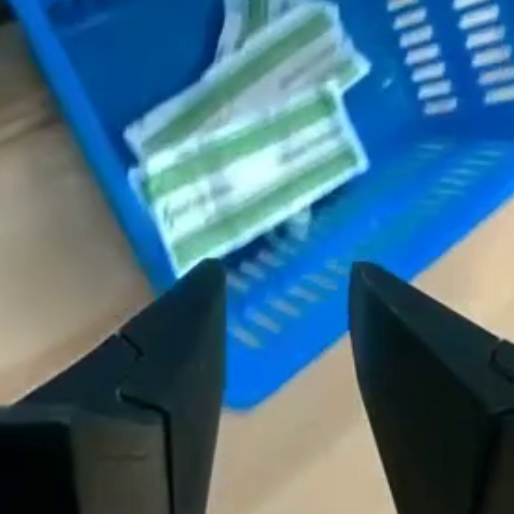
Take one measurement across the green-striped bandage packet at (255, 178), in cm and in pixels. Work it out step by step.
Real size ≈ 3.4 cm
Edge pixels: (232, 123), (276, 226)
Size in pixels = √((276 - 232)² + (226 - 123)²) = 112 px
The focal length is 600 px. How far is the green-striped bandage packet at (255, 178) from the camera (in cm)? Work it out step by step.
Depth = focal length × real size / size in pixels = 600 × 3.4 / 112 = 18.2 cm
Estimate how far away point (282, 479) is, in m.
0.215
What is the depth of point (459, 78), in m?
0.219
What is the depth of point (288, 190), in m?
0.188
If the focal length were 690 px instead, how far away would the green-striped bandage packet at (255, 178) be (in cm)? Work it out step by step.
Depth = focal length × real size / size in pixels = 690 × 3.4 / 112 = 20.9 cm
